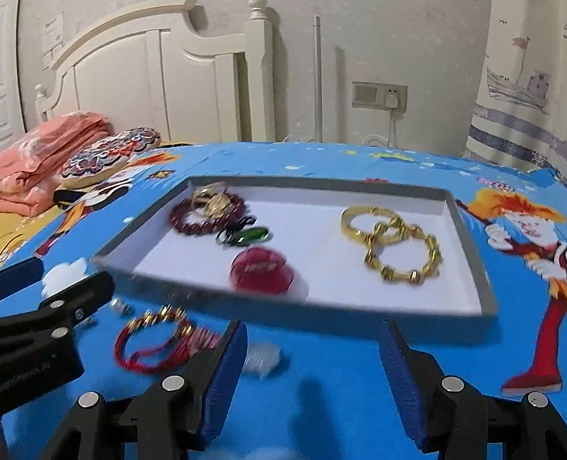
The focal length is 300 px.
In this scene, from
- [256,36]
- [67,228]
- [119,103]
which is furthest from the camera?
[119,103]

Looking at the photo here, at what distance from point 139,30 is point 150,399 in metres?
1.319

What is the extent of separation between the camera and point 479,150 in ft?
1.884

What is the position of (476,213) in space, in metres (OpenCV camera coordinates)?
(0.218, -0.023, 0.290)

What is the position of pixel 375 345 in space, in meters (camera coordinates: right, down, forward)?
(0.054, 0.068, 0.162)

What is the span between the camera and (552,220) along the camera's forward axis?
27.0 cm

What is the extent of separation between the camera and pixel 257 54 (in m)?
0.837

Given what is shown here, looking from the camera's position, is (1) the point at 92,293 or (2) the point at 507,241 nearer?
(1) the point at 92,293

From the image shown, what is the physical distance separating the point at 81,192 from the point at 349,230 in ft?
2.656

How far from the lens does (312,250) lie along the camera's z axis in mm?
246

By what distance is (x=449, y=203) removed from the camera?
0.845ft

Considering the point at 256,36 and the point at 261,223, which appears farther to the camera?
the point at 256,36

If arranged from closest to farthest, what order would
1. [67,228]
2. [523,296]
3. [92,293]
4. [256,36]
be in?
[92,293] < [523,296] < [67,228] < [256,36]

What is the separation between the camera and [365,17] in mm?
734

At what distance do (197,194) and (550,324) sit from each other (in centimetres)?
36.1

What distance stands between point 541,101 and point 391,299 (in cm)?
63.5

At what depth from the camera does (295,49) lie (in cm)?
85.4

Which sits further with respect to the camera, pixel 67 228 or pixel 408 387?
pixel 67 228

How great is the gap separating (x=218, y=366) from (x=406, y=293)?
152 millimetres

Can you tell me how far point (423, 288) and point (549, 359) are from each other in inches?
4.38

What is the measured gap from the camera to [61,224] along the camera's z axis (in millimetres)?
351

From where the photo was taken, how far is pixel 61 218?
1.188 ft

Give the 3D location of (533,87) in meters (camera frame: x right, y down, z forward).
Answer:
(0.527, -0.331, 0.422)
